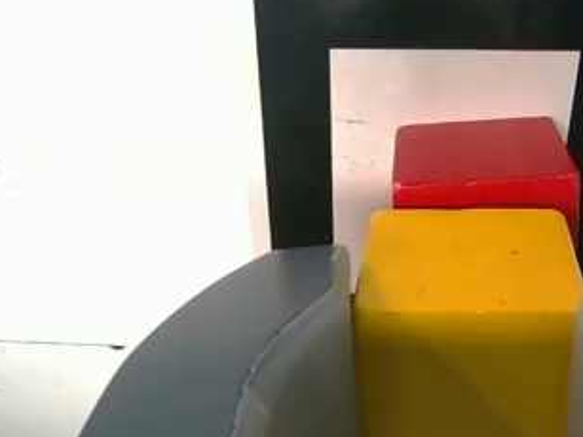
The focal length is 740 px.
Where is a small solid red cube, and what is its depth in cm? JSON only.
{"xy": [513, 162], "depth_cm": 16.5}
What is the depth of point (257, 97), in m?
0.191
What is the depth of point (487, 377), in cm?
12.0
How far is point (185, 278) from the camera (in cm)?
22.2
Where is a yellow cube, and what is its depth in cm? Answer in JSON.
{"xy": [471, 293], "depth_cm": 12.2}
